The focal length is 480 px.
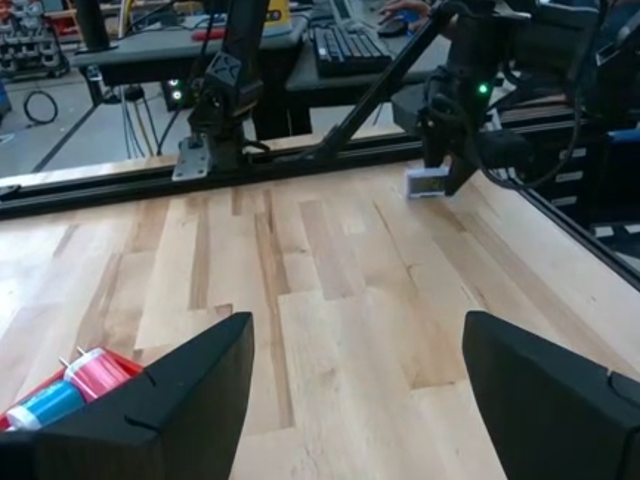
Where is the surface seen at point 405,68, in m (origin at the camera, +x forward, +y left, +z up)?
(0.655, -0.117, 0.234)

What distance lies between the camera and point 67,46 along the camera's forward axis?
512.6cm

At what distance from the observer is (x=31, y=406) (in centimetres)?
27.8

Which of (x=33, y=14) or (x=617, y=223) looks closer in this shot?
(x=617, y=223)

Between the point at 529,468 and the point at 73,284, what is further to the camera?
the point at 73,284

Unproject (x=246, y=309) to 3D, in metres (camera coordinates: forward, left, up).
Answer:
(0.450, 0.070, -0.065)

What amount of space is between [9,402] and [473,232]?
465 millimetres

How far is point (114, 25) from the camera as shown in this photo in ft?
3.596

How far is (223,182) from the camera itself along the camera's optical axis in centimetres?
69.7

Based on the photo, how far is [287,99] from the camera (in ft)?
3.222

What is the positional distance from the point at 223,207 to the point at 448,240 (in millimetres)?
299

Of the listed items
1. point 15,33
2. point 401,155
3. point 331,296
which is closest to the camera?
point 331,296

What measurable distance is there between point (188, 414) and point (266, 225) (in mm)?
526

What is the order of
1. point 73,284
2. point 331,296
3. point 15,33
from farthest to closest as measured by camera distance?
1. point 15,33
2. point 73,284
3. point 331,296

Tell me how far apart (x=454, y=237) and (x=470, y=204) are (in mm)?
82

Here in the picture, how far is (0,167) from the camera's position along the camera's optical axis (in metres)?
3.333

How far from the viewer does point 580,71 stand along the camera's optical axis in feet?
1.526

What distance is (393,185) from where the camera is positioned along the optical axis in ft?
2.150

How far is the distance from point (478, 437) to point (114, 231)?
0.495 metres

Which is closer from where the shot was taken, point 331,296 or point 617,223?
point 331,296

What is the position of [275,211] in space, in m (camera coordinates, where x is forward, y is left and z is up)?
(0.618, 0.057, 0.036)

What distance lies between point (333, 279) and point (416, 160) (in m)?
0.317

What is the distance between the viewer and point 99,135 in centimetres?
367.2
